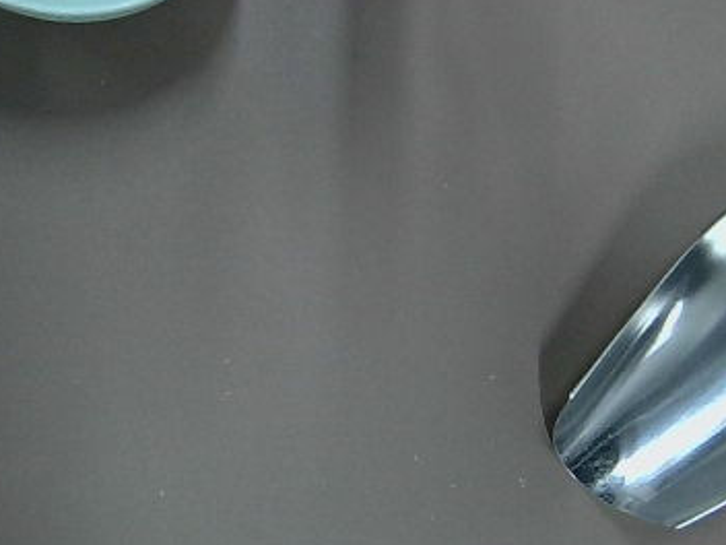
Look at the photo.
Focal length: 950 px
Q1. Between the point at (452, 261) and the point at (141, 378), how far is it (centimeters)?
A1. 13.0 centimeters

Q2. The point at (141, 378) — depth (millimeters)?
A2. 350 millimeters

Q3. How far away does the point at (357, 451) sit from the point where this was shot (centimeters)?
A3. 37.1 centimeters

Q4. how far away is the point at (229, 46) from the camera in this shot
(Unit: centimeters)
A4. 36.2 centimeters

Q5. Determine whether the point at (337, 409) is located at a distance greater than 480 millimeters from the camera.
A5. no

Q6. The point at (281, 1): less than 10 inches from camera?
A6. no

